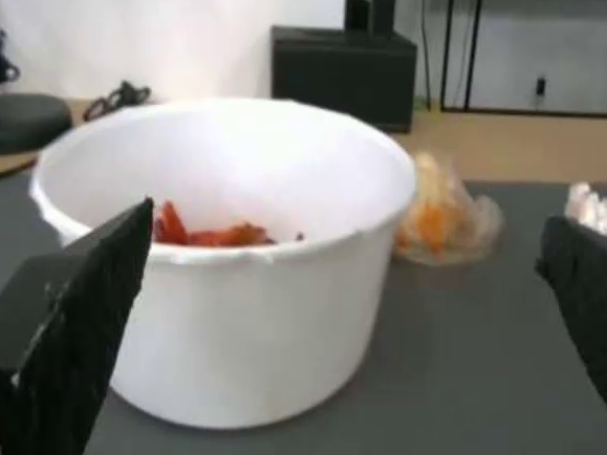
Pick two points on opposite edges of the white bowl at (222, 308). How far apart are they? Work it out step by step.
True span: about 21.8 cm
Edge pixels: (222, 100), (222, 428)
Apparent span = 428 - 100 = 328 px
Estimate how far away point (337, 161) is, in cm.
38.5
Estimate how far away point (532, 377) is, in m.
0.32
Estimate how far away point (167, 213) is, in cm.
39.5
